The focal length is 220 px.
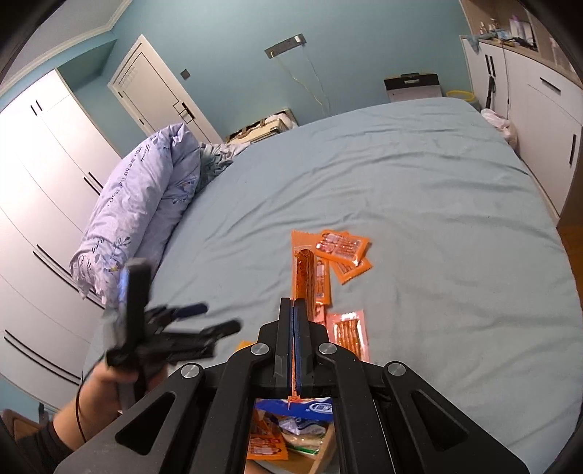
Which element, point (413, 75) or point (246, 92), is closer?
point (413, 75)

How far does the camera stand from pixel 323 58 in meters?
1.29

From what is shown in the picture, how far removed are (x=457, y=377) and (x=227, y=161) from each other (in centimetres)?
127.8

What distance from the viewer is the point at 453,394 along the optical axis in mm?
204

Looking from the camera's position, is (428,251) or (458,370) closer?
(458,370)

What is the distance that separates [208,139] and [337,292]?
7.722 feet

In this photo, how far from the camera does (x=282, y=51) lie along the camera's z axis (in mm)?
1317

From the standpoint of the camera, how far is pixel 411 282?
1.176 ft

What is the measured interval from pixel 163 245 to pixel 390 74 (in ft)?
6.03

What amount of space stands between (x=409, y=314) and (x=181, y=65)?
261.5 cm

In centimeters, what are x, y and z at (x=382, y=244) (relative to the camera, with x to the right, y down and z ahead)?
(18.5, -1.1, 44.8)

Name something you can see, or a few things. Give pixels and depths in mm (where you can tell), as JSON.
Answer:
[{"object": "bed", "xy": [419, 204], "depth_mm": 455}, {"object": "box", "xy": [313, 461]}, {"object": "orange snack packet", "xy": [305, 281]}]

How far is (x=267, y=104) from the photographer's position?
5.674 ft

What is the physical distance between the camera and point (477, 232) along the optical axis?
32.7cm

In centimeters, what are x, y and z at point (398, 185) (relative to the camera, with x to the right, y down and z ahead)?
(27.3, -16.4, 53.2)

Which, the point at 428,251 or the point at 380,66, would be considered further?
the point at 380,66

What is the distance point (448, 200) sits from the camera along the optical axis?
41.2cm

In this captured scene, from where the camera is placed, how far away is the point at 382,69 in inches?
47.74
